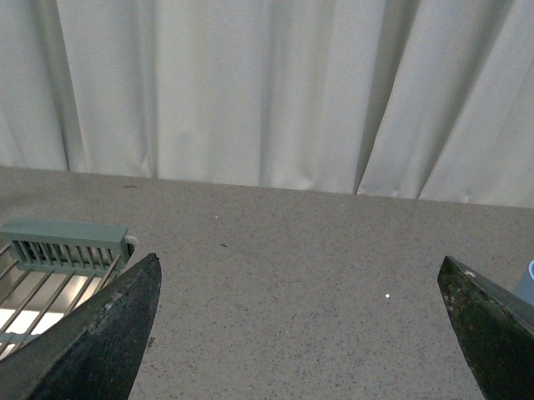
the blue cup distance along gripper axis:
8.1 inches
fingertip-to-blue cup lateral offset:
Right by 11.4 inches
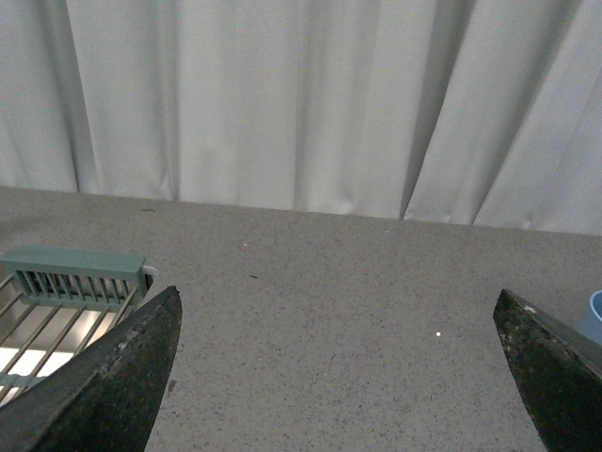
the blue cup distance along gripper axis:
8.0 inches
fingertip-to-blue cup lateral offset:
Right by 11.4 inches
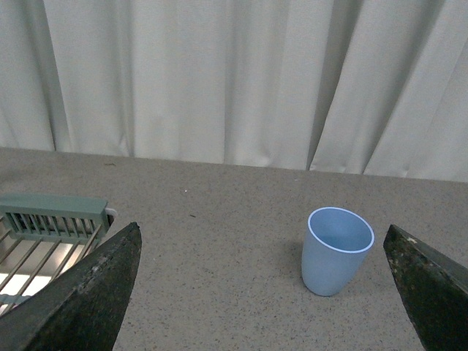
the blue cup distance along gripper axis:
8.9 inches
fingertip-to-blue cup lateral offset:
Right by 5.4 inches
